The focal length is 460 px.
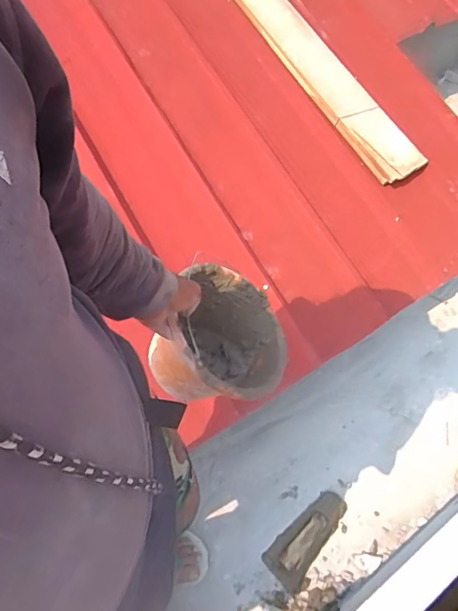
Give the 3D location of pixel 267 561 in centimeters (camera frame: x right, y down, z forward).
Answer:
(10.2, 61.1, 121.8)

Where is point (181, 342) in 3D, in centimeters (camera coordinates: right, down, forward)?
(-7.4, 5.5, 77.1)

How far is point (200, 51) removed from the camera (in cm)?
150.3

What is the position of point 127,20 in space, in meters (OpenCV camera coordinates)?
(-0.372, -1.055, 1.601)

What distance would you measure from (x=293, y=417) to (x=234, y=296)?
590mm

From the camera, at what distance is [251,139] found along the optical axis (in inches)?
58.00

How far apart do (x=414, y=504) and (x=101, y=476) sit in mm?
1254

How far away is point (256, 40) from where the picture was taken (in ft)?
5.16

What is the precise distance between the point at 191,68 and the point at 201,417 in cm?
113.7

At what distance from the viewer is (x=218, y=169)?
4.763 feet

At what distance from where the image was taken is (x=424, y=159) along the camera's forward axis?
1.46 meters

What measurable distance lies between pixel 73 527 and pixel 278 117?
4.975ft

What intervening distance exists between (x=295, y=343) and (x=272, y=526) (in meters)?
0.46

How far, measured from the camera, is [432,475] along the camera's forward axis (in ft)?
4.37

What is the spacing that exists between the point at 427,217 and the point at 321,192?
0.36 m

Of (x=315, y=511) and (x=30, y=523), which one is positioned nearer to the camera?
(x=30, y=523)

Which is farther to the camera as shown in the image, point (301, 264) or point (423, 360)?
point (423, 360)

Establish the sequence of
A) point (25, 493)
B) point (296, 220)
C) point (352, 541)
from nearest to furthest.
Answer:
point (25, 493), point (352, 541), point (296, 220)

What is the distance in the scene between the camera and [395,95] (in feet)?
4.96

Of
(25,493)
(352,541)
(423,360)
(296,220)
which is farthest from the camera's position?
(423,360)

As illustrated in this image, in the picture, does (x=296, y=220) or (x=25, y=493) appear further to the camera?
(x=296, y=220)

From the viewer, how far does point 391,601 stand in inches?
40.88

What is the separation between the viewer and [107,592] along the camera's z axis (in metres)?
0.30
